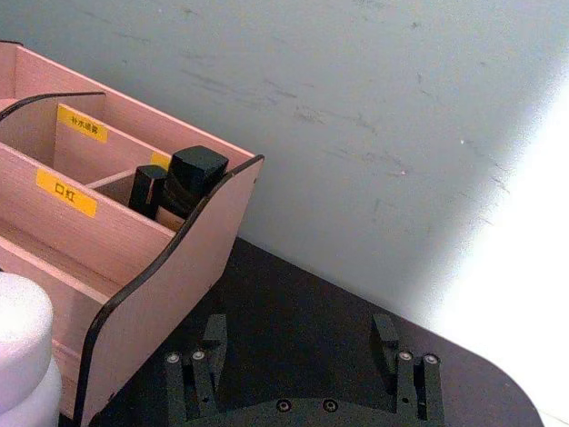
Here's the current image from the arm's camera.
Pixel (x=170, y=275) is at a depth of 8.9 inches.
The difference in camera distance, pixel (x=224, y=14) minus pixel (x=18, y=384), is 10.8 inches.
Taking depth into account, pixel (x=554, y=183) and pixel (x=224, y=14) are 14.7 inches apart.
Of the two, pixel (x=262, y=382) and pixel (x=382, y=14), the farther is pixel (x=382, y=14).
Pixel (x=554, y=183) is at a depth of 13.7 inches.
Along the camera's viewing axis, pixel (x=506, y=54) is 12.6 inches out.
